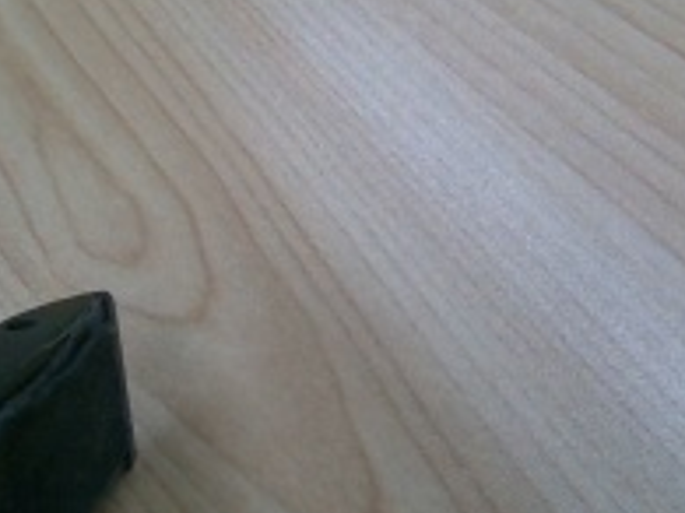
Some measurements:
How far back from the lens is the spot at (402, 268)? 0.106 m
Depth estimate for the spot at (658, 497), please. 0.089 m
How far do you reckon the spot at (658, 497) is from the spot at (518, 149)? 0.053 m
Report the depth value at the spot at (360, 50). 0.126 m
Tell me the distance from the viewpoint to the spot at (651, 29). 0.122 m
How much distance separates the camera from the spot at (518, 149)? 0.114 m
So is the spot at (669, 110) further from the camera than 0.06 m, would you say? yes
